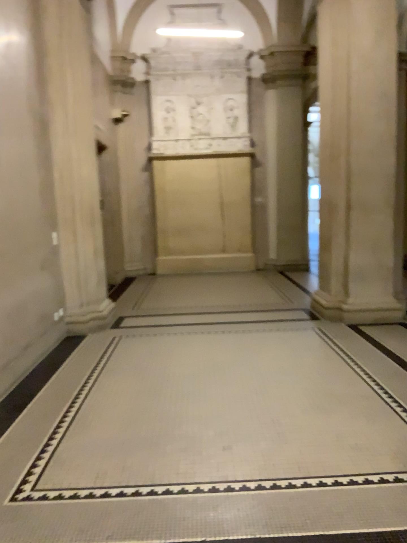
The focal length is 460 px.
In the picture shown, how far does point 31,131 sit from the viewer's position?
15.3ft

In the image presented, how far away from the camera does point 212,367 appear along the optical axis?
4.14m

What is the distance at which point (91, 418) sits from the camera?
3207 millimetres

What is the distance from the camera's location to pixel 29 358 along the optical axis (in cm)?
424

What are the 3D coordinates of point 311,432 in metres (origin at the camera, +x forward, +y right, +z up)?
(2.87, 0.67, -1.02)

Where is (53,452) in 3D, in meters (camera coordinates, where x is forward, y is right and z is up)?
(2.78, -0.92, -1.11)

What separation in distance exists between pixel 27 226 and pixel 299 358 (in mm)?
2853

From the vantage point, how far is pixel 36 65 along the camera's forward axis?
16.0 ft

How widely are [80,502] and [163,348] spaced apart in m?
2.48

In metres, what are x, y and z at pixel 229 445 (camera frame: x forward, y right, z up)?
(2.76, 0.15, -1.06)

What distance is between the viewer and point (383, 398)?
10.9ft

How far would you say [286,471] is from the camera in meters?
2.47

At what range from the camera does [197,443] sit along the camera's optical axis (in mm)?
2803

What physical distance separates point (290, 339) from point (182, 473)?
264cm

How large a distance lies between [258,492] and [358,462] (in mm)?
618

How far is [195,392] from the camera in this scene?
3.58m

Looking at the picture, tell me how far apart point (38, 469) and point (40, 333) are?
2206mm

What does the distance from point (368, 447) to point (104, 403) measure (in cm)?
189
